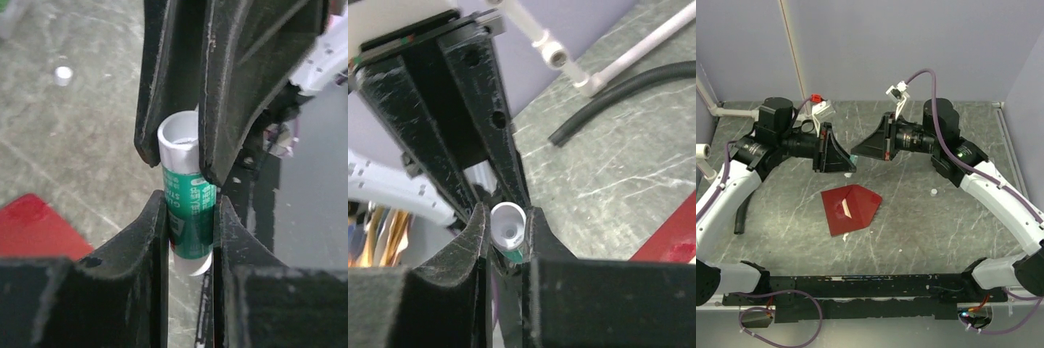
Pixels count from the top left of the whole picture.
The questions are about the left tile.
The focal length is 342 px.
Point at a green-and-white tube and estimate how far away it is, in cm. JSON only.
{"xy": [189, 190], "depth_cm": 11.2}
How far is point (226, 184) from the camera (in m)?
0.561
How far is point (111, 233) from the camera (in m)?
0.443
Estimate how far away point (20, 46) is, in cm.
47.8
